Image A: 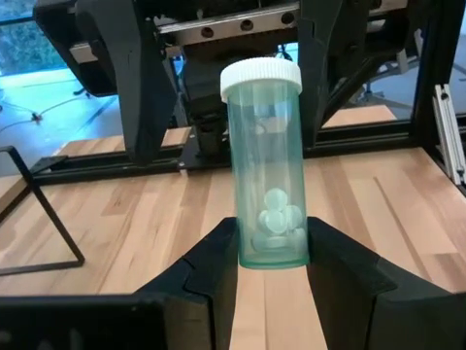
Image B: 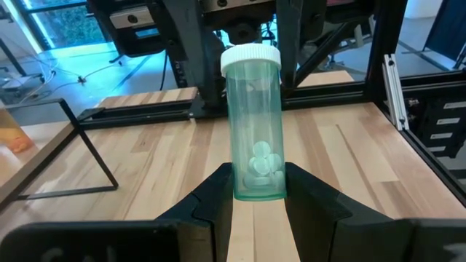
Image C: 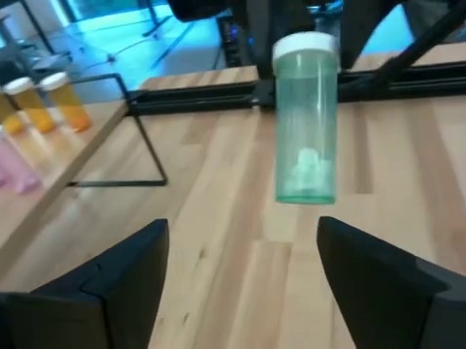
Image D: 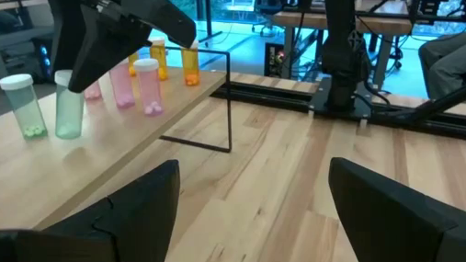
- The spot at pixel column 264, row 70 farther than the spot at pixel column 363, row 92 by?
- around 1.924 m
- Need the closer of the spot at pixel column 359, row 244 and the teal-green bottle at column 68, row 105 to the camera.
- the spot at pixel column 359, row 244
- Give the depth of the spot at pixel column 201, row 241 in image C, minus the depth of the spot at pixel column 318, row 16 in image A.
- 0.266 m
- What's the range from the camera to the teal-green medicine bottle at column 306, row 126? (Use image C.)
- around 0.115 m
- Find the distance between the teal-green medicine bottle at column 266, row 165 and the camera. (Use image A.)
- around 0.101 m
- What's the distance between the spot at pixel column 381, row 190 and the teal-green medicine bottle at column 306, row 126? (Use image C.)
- around 0.318 m
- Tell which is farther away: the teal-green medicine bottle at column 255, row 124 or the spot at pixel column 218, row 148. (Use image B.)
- the spot at pixel column 218, row 148
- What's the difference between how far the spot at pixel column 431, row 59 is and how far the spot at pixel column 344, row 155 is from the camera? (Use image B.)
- around 1.968 m
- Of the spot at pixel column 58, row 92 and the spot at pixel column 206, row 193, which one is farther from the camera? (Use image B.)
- the spot at pixel column 58, row 92
